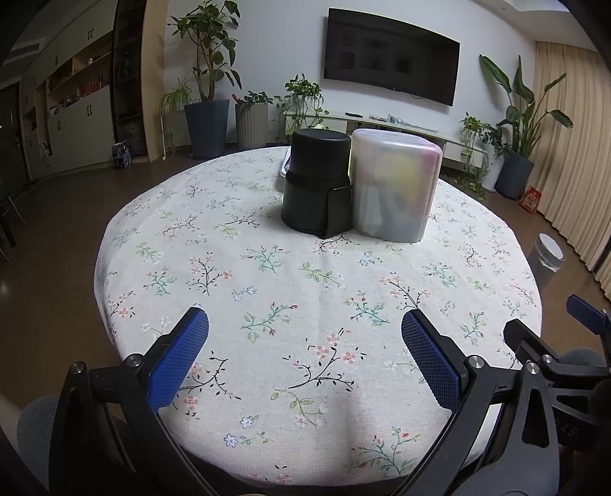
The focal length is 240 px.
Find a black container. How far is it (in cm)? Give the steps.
Position in the image: (317, 205)
Opposite edges: (285, 179), (351, 186)
Apparent size = √((351 − 285)² + (186 − 179)²) = 66 px
Physical size ≈ 7.8 cm
Distance = focal length × physical size ÷ apparent size = 240 × 7.8 ÷ 66 = 28.4 cm
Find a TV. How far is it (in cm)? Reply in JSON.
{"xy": [370, 49], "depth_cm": 152.6}
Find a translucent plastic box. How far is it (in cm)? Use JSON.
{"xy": [393, 168], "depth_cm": 23.4}
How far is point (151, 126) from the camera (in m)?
1.788
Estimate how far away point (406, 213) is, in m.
0.259
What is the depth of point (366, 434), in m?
0.107
